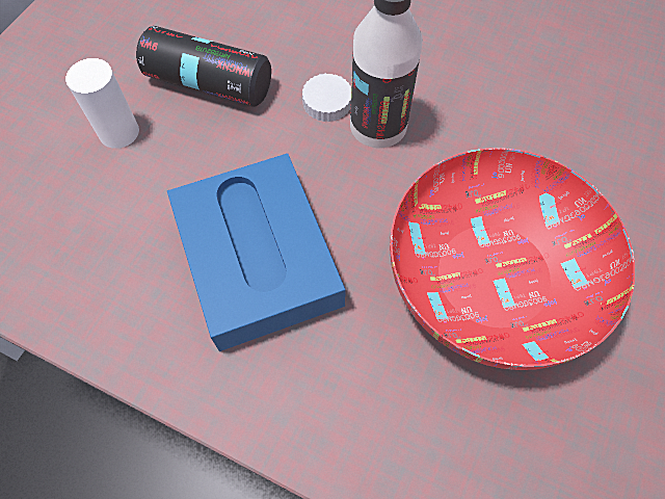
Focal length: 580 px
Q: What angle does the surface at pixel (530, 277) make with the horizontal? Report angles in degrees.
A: 0
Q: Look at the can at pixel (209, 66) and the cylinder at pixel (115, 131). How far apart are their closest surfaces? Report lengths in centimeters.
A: 4
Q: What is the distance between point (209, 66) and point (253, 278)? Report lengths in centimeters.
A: 23
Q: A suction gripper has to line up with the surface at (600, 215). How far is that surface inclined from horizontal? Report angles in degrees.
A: 75
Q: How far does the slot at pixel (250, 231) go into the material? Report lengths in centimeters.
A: 1
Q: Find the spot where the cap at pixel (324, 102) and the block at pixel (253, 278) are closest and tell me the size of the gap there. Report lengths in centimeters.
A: 8
